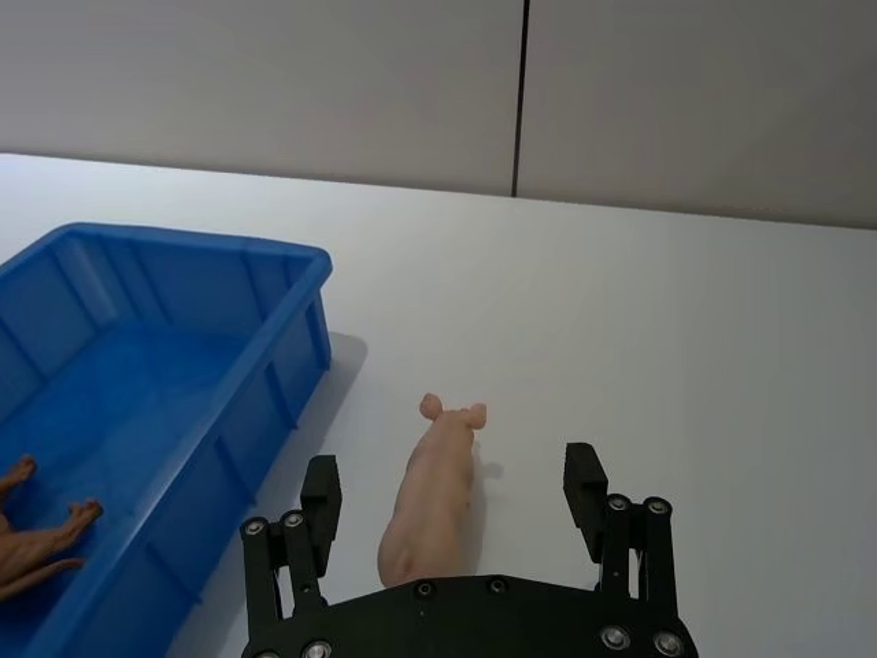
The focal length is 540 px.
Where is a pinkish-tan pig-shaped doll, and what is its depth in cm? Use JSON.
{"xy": [421, 540], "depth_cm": 19.1}
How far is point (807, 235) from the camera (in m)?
0.41
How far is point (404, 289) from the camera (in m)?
0.38
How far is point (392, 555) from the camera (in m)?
0.19
